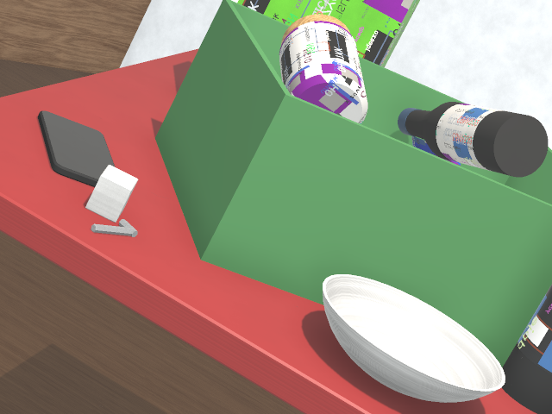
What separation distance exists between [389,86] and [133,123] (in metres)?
0.280

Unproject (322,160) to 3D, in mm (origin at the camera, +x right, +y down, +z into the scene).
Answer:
(41, -41, 1350)

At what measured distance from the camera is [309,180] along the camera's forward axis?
53.34 inches

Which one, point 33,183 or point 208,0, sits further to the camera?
point 208,0

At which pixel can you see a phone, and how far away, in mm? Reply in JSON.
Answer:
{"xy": [74, 148], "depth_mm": 1449}

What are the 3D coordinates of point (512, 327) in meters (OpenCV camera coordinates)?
(0.227, 0.116, 1.464)

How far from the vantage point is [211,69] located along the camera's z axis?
1535 mm

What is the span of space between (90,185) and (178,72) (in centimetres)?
55.8

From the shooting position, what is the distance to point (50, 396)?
9.460 feet

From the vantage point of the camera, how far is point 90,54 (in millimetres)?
4962

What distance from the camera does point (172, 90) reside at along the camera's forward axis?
1.846 meters

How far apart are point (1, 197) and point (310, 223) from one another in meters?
0.278

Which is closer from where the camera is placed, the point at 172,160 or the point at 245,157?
the point at 245,157

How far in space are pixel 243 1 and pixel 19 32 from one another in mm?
3010

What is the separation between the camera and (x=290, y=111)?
4.344ft

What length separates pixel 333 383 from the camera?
1.251 m

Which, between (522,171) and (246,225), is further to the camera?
(522,171)

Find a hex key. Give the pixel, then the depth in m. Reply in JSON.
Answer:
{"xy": [116, 229], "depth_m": 1.318}

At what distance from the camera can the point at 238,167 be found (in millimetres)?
1360
